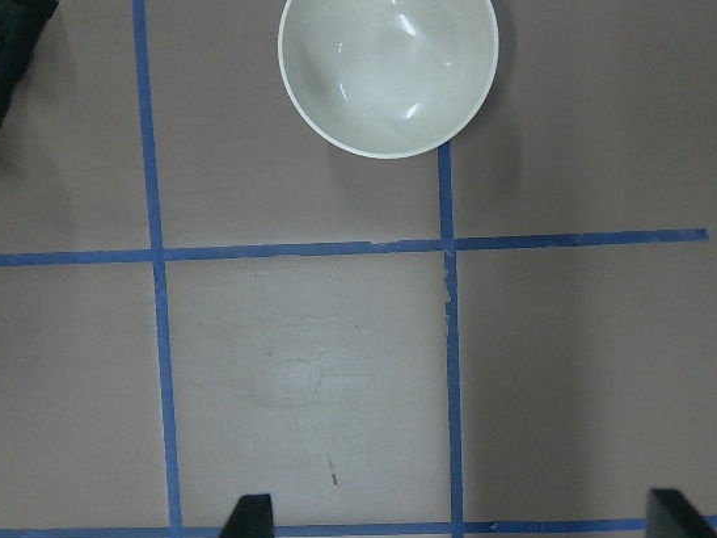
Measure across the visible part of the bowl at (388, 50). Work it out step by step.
Actual size ≈ 15.7 cm
Edges: (279, 63), (496, 63)
Size in the image = 496 - 279 = 217 px
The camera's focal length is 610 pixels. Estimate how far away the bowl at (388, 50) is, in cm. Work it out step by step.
Distance = focal length · actual size / size in the image = 610 · 15.7 / 217 = 44.1 cm
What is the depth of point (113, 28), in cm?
48.0
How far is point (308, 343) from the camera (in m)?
0.499
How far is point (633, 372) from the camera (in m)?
0.494
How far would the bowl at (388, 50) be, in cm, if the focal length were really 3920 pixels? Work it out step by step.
Distance = focal length · actual size / size in the image = 3920 · 15.7 / 217 = 283.6 cm
